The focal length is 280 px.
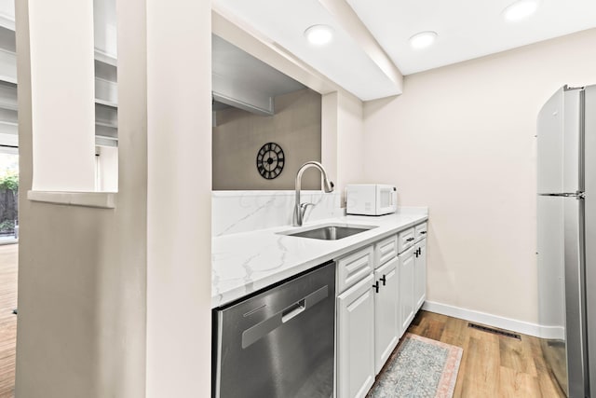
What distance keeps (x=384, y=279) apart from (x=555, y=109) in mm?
1352

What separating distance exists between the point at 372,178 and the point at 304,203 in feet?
3.74

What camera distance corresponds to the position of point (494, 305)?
2371 millimetres

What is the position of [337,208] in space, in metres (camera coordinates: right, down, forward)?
(0.37, 0.09, 2.63)

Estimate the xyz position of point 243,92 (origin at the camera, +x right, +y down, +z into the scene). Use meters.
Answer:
(-0.61, -1.18, 3.15)

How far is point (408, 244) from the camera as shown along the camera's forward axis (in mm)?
2123

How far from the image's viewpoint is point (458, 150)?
2.51 metres

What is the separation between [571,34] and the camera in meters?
2.07

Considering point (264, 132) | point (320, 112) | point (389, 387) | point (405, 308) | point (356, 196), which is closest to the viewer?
point (389, 387)

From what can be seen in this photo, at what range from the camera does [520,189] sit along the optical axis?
7.43 feet

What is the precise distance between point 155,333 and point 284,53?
6.42 ft

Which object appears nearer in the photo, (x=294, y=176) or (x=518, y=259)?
(x=518, y=259)

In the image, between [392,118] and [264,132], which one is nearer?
[392,118]

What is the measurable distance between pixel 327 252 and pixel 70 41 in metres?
1.17

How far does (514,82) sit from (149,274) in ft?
9.49

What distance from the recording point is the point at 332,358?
1.15 metres

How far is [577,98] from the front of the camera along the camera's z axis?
143 centimetres

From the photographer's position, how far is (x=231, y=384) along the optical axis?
71 cm

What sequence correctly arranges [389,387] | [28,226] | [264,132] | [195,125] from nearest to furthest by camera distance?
1. [195,125]
2. [28,226]
3. [389,387]
4. [264,132]

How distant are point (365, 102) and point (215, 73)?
1.59 metres

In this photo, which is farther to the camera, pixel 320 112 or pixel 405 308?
pixel 320 112

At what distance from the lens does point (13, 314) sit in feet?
9.52

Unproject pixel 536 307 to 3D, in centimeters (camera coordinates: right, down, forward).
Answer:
(187, 85, 221)
